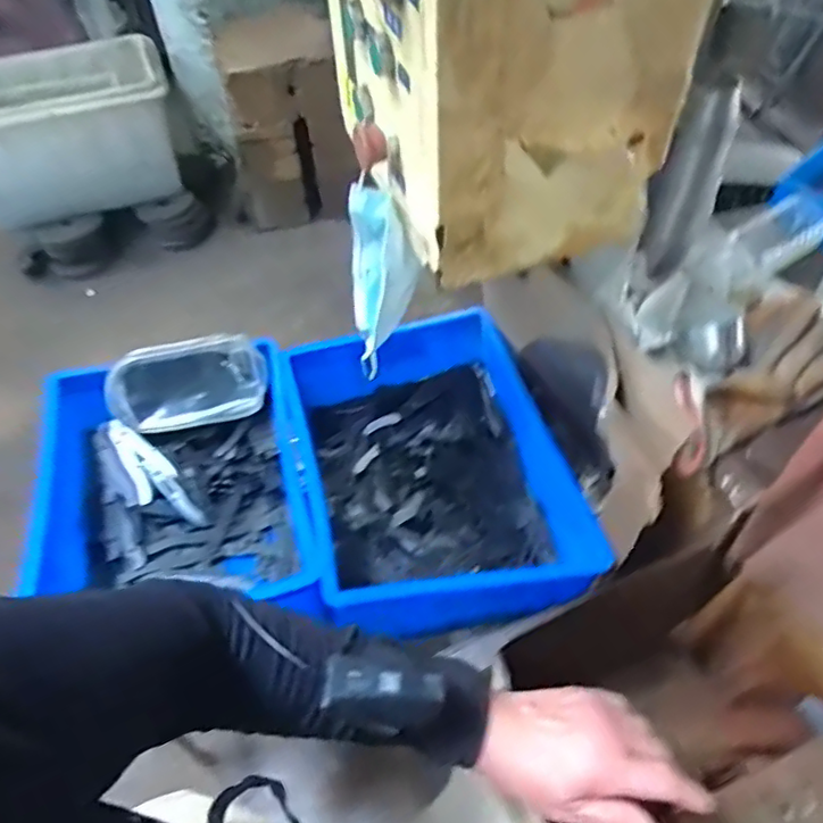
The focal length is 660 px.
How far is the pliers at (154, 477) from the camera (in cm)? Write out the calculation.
Edges: (101, 429), (206, 524)
Physical size across the line of sight ≈ 18.6 cm
Size in the image = √((206 - 101)² + (524 - 429)²) = 142 px
Depth = focal length × physical size / size in the image = 660 × 18.6 / 142 = 86.5 cm
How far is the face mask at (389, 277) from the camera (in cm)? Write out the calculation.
Edges: (362, 173), (371, 380)
Physical size across the line of sight ≈ 20.7 cm
Size in the image = √((371 - 362)² + (380 - 173)²) = 207 px
Depth = focal length × physical size / size in the image = 660 × 20.7 / 207 = 66.0 cm
